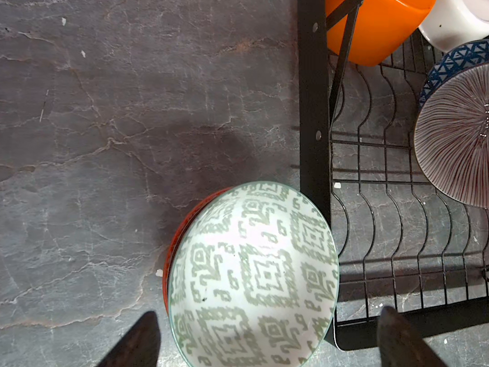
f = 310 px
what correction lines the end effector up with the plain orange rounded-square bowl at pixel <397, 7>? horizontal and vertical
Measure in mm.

right 109 / up 73

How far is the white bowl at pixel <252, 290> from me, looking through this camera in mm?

224

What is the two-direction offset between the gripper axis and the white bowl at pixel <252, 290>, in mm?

left 12 / down 98

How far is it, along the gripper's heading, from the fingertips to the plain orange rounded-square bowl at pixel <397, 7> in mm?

221

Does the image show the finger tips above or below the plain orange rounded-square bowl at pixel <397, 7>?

below

